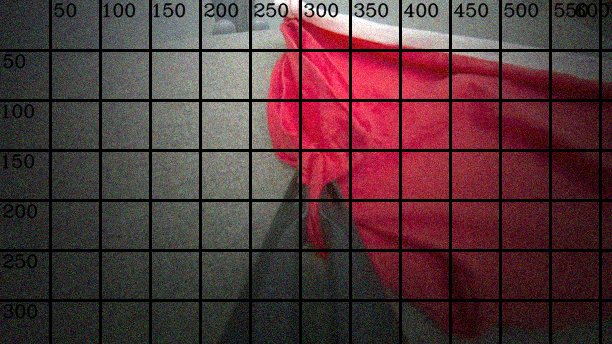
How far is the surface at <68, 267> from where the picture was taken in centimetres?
Roughly 7.2 cm
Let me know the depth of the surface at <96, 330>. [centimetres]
Roughly 6.4 cm
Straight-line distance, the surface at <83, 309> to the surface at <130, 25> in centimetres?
Roughly 42.7 cm
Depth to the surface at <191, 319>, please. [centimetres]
Roughly 7.0 cm
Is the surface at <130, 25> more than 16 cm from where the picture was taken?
Yes
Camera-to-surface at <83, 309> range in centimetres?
Roughly 6.6 cm
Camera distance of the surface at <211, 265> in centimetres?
Roughly 7.8 cm
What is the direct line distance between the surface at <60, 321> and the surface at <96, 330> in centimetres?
Roughly 1.4 cm
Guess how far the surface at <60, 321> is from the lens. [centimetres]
Roughly 6.5 cm
